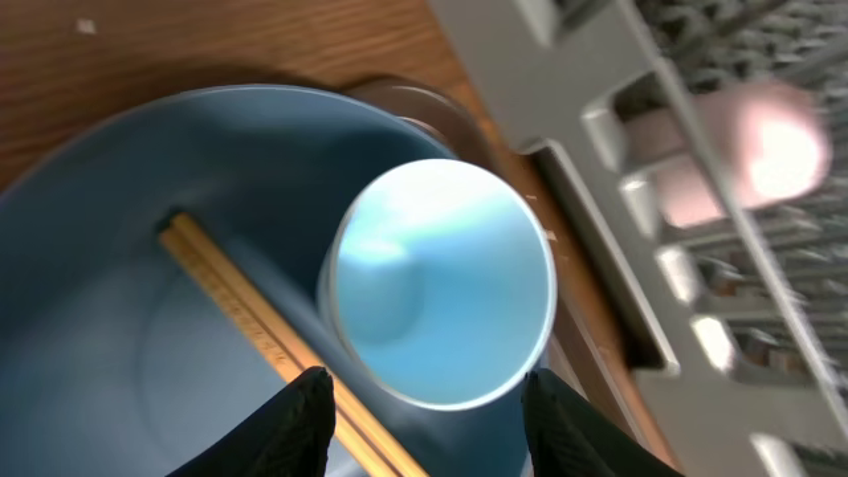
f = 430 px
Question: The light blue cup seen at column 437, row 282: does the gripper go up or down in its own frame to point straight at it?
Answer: To aim directly at the light blue cup seen at column 437, row 282, the end effector must shift, in its own frame, down.

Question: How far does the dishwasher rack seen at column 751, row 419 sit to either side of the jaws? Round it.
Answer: It's 16 cm right.

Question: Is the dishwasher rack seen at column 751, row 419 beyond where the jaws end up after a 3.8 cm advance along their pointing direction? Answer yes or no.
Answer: Yes

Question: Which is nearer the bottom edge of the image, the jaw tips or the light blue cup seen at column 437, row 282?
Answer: The jaw tips are closer to the bottom edge than the light blue cup seen at column 437, row 282.

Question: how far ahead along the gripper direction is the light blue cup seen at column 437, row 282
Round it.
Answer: The light blue cup seen at column 437, row 282 is 10 cm ahead.

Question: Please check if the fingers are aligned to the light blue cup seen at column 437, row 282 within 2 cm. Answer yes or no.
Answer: No

